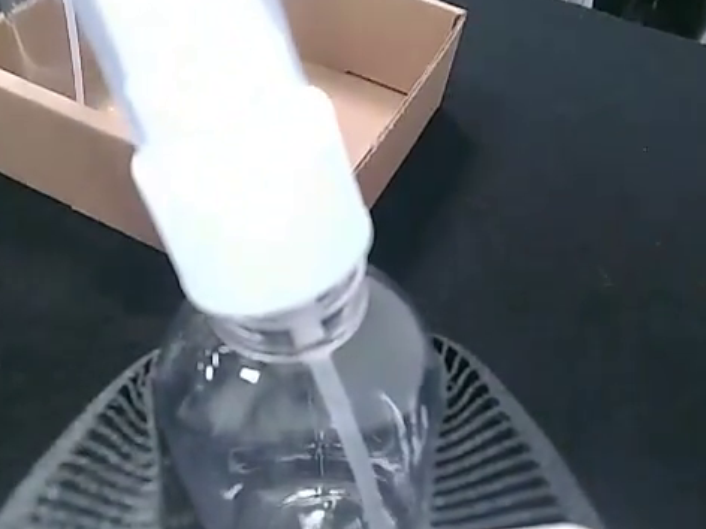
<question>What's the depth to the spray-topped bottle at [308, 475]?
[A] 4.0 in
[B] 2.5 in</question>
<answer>A</answer>
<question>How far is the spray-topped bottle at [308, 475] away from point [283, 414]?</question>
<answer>0.4 in</answer>
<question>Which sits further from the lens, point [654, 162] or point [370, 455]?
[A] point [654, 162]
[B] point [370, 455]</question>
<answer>A</answer>
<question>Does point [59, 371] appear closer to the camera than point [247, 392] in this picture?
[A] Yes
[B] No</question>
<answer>B</answer>
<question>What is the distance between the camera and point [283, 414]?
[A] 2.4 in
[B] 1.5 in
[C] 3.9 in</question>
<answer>C</answer>
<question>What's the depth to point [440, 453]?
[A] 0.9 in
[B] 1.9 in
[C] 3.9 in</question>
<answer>C</answer>
